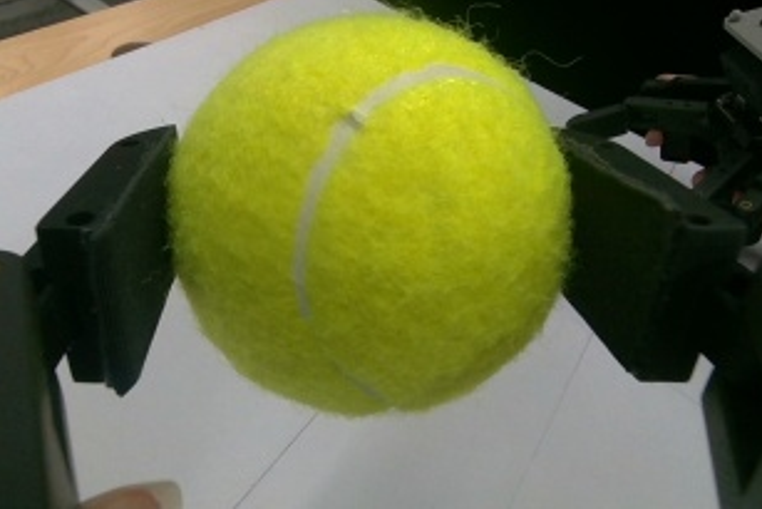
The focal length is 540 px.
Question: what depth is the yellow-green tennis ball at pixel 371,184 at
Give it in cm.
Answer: Around 7.5 cm.

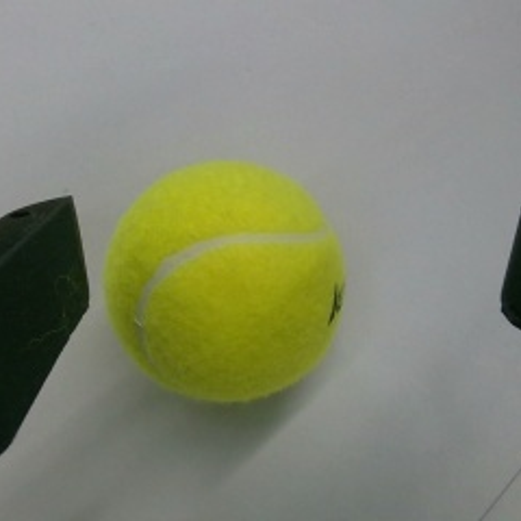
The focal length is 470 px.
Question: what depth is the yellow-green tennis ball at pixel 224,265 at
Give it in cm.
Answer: Around 10.4 cm.

